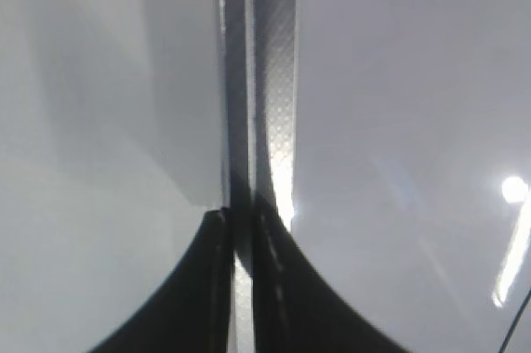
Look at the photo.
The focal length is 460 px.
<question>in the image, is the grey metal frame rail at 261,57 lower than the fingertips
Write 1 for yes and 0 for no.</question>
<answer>0</answer>
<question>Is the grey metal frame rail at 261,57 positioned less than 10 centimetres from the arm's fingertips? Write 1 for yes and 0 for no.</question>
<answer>1</answer>
